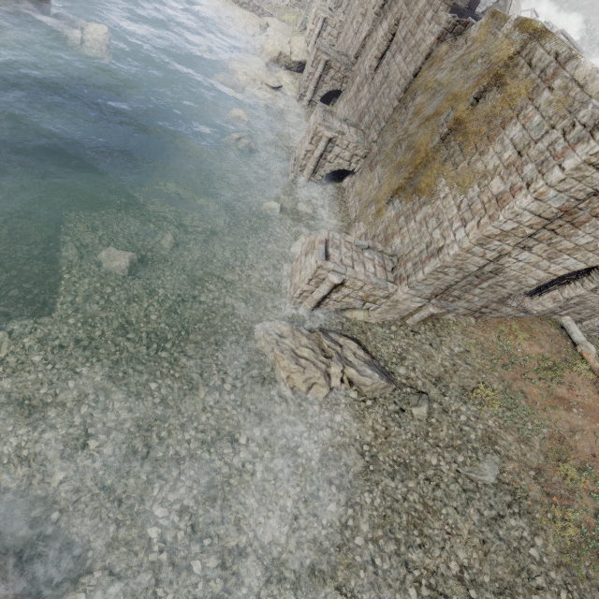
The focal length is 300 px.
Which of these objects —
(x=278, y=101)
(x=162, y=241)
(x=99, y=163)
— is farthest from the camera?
(x=278, y=101)

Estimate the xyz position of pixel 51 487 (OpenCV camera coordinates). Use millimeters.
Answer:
(-5973, 4511, 7199)

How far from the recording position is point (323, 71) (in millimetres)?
21516

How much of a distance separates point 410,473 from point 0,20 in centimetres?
2901

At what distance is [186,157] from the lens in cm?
1648

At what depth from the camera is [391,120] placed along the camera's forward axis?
14.8 m

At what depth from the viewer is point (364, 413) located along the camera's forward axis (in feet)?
34.2

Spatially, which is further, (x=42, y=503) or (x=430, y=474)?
(x=430, y=474)

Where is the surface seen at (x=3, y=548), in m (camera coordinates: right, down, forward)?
(-6.24, 5.25, 6.31)

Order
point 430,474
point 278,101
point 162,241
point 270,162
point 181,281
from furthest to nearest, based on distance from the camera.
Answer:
point 278,101 > point 270,162 > point 162,241 > point 181,281 > point 430,474

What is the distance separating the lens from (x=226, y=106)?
67.5 ft

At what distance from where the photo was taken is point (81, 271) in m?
10.6

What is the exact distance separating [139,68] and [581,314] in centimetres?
2861

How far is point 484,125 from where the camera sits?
9.58 metres

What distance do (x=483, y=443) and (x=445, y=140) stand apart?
1090cm

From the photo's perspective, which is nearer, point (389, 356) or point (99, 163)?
point (389, 356)

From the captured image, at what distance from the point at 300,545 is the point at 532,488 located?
7.67m

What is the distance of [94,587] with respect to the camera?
6.55 meters

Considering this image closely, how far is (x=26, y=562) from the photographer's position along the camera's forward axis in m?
6.39

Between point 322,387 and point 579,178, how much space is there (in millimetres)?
8718

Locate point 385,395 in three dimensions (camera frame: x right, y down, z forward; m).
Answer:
(3.12, 3.49, 10.90)

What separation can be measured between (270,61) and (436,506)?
1259 inches

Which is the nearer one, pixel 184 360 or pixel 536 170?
pixel 536 170
